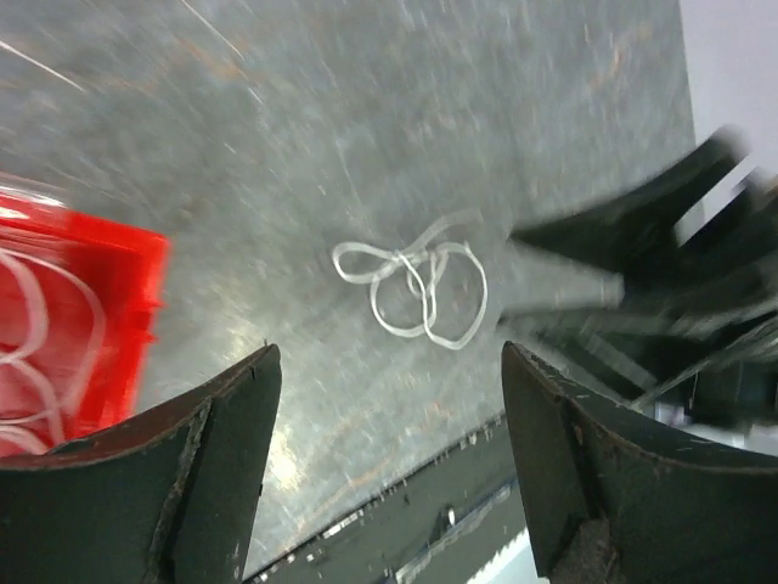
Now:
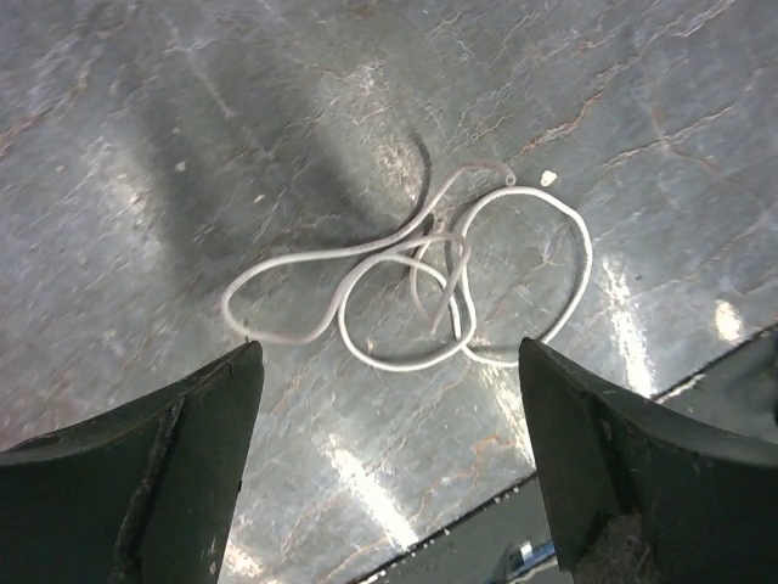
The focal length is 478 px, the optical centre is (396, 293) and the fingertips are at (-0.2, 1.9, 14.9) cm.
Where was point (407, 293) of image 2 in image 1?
[405, 287]
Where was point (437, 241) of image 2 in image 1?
[424, 262]
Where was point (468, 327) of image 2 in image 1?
[431, 318]
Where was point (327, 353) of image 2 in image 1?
[360, 310]
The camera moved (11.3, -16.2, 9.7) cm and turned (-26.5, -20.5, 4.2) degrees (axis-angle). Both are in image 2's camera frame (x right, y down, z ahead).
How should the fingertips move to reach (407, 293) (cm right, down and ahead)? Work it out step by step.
In image 1: (405, 287)
Lens distortion: small
With the camera's turn undone = (405, 287) rotated by (26.5, 20.5, -4.2) degrees = (592, 26)
Parallax in y = 26 − 293 = -267 px
Pixels from centre = 26 − 293 = -267 px
Depth = (focal length × move down − pixels from centre × move ahead) ÷ parallax = (478 × (-16.2) − (-267) × 9.7) ÷ (-267) = (-7743.6 − (-2589.9)) ÷ (-267) = -5153.7 ÷ (-267) = 19.3 cm
Right of the camera = (x − centre x) × depth ÷ focal length = (407 − 396) × 19.3 ÷ 478 = 0.4 cm
Down from the camera = (y − centre y) × depth ÷ focal length = (293 − 293) × 19.3 ÷ 478 = 0.0 cm
From the fingertips = (right, down, depth) − fingertips = (0.4, 0.0, 19.3) − (-0.2, 1.9, 14.9) = (0.6, -1.9, 4.4) cm
Between the fingers? no
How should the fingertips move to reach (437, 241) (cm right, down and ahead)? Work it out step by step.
In image 1: (424, 262)
Lens distortion: small
With the camera's turn undone = (424, 262) rotated by (26.5, 20.5, -4.2) degrees = (619, -15)
Parallax in y = -15 − 241 = -256 px
Pixels from centre = -15 − 293 = -308 px
Depth = (focal length × move down − pixels from centre × move ahead) ÷ parallax = (478 × (-16.2) − (-308) × 9.7) ÷ (-256) = (-7743.6 − (-2987.6)) ÷ (-256) = -4756 ÷ (-256) = 18.6 cm
Right of the camera = (x − centre x) × depth ÷ focal length = (437 − 396) × 18.6 ÷ 478 = 1.6 cm
Down from the camera = (y − centre y) × depth ÷ focal length = (241 − 293) × 18.6 ÷ 478 = -2.0 cm
From the fingertips = (right, down, depth) − fingertips = (1.6, -2.0, 18.6) − (-0.2, 1.9, 14.9) = (1.8, -3.9, 3.7) cm
Between the fingers? no
